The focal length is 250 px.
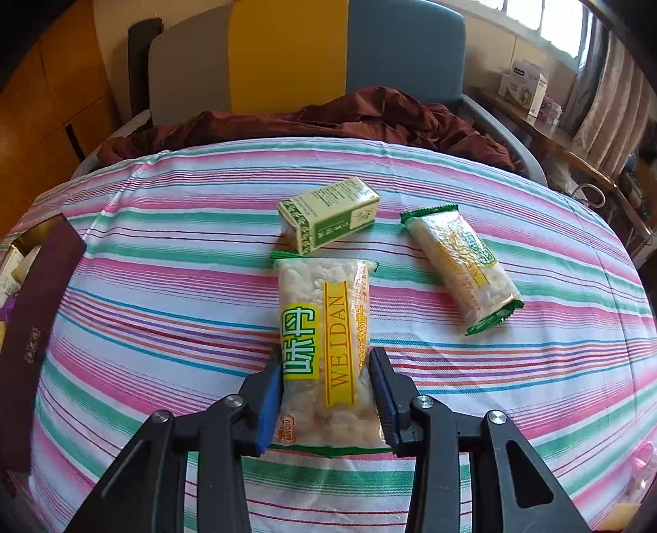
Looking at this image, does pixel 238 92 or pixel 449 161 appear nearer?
pixel 449 161

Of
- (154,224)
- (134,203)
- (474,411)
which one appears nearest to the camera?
(474,411)

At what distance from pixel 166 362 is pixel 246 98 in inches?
32.73

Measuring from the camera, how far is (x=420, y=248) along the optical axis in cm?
18.6

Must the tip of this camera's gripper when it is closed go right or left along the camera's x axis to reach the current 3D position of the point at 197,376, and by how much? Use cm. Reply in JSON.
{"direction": "left", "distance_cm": 7.7}

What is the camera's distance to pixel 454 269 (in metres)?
0.157

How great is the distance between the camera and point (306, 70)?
54.3 cm

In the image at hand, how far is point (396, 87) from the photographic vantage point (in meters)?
0.562

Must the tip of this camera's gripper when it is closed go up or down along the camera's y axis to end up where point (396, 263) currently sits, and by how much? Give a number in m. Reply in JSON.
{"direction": "up", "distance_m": 0.054}

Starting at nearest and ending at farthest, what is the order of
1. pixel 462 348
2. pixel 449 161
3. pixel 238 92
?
1. pixel 462 348
2. pixel 449 161
3. pixel 238 92

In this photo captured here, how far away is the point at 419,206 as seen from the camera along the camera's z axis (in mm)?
214

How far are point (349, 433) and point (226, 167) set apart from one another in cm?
27.9

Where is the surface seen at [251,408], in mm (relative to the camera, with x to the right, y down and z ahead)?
(-25, 40, 73)

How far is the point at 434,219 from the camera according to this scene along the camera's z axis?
0.595ft

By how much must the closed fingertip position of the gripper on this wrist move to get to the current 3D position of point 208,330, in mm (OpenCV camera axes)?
(-76, -9, 16)

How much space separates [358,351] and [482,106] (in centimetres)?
112.5

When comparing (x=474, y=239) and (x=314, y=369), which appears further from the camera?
(x=474, y=239)

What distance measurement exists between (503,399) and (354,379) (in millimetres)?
111

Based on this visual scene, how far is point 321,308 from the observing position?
0.367 ft

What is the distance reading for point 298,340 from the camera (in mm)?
105

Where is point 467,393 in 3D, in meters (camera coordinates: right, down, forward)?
(0.085, 0.064, 0.126)

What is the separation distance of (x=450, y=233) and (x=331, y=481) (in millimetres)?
181

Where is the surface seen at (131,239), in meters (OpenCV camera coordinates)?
(-0.188, -0.046, 0.186)

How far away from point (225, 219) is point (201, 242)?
29mm

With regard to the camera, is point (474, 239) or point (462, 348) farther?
point (474, 239)

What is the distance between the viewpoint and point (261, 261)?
17.6 centimetres

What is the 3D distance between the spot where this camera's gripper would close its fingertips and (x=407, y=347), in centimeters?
4.9
